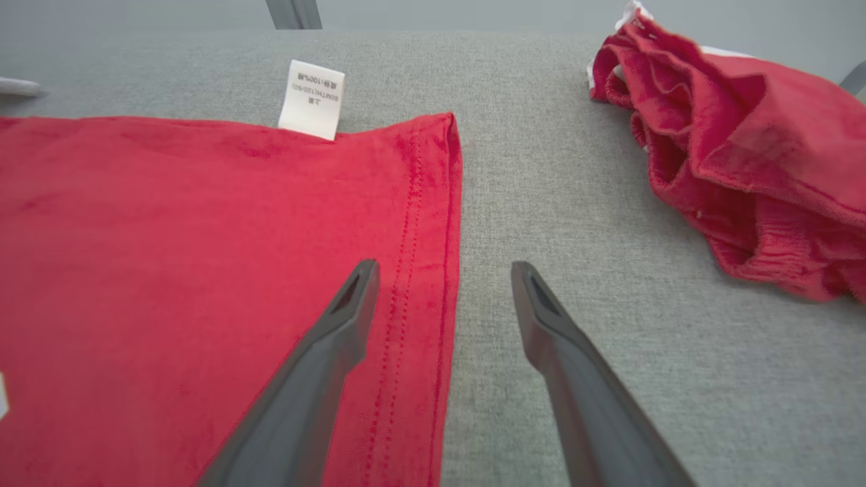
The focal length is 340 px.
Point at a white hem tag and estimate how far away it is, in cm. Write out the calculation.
Location: (314, 86)
Edges: (305, 133), (319, 67)
Size in the image = √((319 - 305)² + (133 - 67)²) = 67 px
Real size ≈ 3.0 cm
Depth = focal length × real size / size in the image = 340 × 3.0 / 67 = 15.2 cm
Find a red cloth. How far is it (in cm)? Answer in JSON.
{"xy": [191, 228], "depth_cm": 13.3}
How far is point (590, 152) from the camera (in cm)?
16.7
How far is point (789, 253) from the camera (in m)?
0.111
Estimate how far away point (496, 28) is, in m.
0.517
